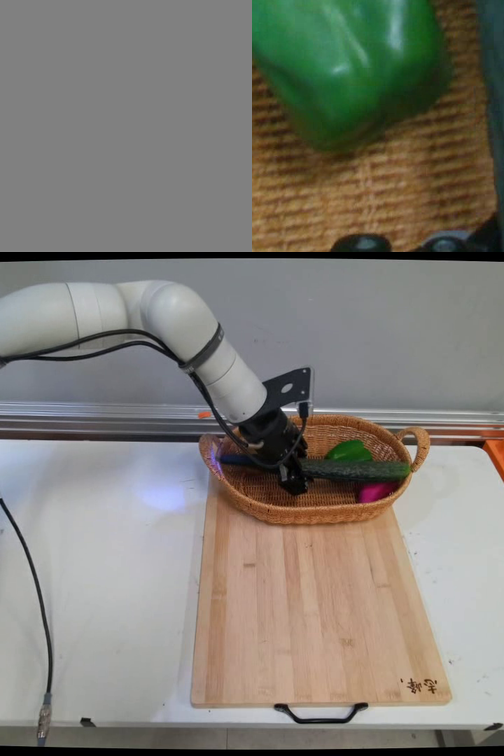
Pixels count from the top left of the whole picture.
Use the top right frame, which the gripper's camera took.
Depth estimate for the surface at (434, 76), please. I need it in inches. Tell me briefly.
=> The distance between the lens and the surface at (434, 76) is 8.8 inches.
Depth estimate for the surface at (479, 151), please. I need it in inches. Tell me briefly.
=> The distance between the lens and the surface at (479, 151) is 9.7 inches.
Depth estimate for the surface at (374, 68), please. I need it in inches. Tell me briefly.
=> The distance between the lens and the surface at (374, 68) is 8.2 inches.
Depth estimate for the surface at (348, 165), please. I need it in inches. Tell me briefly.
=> The distance between the lens and the surface at (348, 165) is 10.0 inches.
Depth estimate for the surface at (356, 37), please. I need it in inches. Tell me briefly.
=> The distance between the lens and the surface at (356, 37) is 8.1 inches.
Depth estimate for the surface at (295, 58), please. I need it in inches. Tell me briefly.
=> The distance between the lens and the surface at (295, 58) is 8.1 inches.
